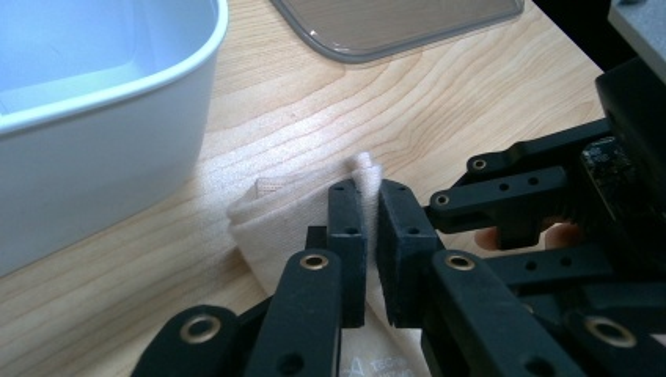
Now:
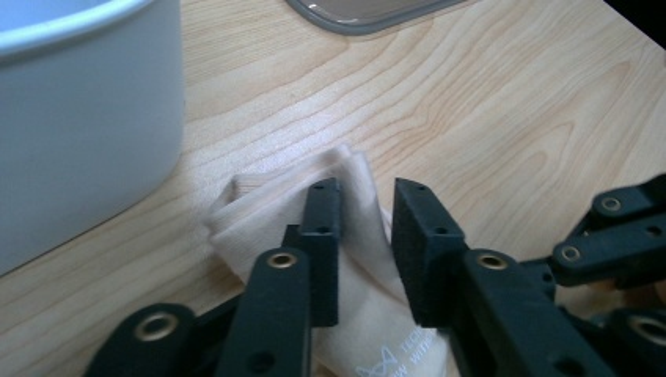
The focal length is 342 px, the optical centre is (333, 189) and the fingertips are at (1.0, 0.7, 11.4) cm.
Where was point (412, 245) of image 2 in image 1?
[387, 246]
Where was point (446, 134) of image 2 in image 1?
[425, 158]
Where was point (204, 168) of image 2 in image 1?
[215, 175]
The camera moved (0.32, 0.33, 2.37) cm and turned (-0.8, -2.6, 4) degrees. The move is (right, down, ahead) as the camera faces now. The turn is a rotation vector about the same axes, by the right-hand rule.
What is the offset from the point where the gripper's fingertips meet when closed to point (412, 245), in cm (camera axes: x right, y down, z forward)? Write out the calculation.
Match in image 1: (387, 246)
Lens distortion: small
Corrected for the turn = (387, 246) rotated by (0.8, 2.6, -4) degrees = (407, 237)
Shift in y = 237 − 245 = -8 px, too small to triangulate
Estimated depth ≈ 8.2 cm
Right of the camera = (x − centre x) × depth / focal length = (412 − 333) × 8.2 / 342 = 1.9 cm
Down from the camera = (y − centre y) × depth / focal length = (245 − 189) × 8.2 / 342 = 1.3 cm
From the fingertips = (right, down, depth) − fingertips = (1.9, 1.3, 8.2) − (1.0, 0.7, 11.4) = (0.9, 0.6, -3.2) cm
Between the fingers? maybe
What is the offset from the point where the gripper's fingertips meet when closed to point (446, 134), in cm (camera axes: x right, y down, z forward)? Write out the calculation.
Match in image 1: (425, 158)
Lens distortion: small
Corrected for the turn = (425, 158) rotated by (0.8, 2.6, -4) degrees = (439, 146)
Shift in y = 146 − 134 = 12 px
Pixels from centre = 146 − 189 = -43 px
Depth = (focal length × move down − pixels from centre × move ahead) / shift = (342 × 0.33 − (-43) × 2.37) / 12 = (112.86 − (-101.91)) / 12 = 214.77 / 12 = 17.9 cm
Right of the camera = (x − centre x) × depth / focal length = (446 − 333) × 17.9 / 342 = 5.9 cm
Down from the camera = (y − centre y) × depth / focal length = (134 − 189) × 17.9 / 342 = -2.9 cm
From the fingertips = (right, down, depth) − fingertips = (5.9, -2.9, 17.9) − (1.0, 0.7, 11.4) = (4.9, -3.6, 6.5) cm
Between the fingers? no
